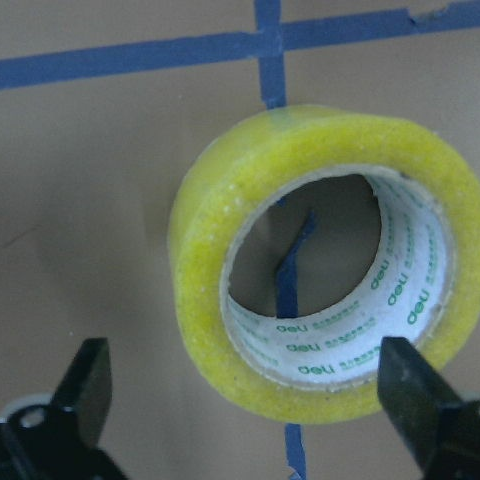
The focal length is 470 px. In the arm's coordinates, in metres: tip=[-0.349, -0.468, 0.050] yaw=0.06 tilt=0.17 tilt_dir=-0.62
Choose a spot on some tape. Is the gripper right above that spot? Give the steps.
Tape: at (305, 369)
Where the gripper would land: (243, 351)
Gap right in the picture ≈ 0.026 m
Gap up in the picture ≈ -0.017 m
Picture right, in the arm's axes = (cos(yaw), sin(yaw)) = (cos(0.06), sin(0.06)) = (0.998, 0.060)
Picture up, in the arm's axes = (-sin(yaw), cos(yaw)) = (-0.060, 0.998)
Move = gap right × picture right + gap up × picture up = 0.026 × (0.998, 0.060) + (-0.017) × (-0.060, 0.998) = (0.027, -0.015) m
Target = tip + move = (-0.349, -0.468) + (0.027, -0.015) = (-0.322, -0.483) m
Length of the move = √(0.027² + (-0.015)²) = 0.031 m
Lined up (within 0.02 m)? 0.031 ≥ 0.02, so no
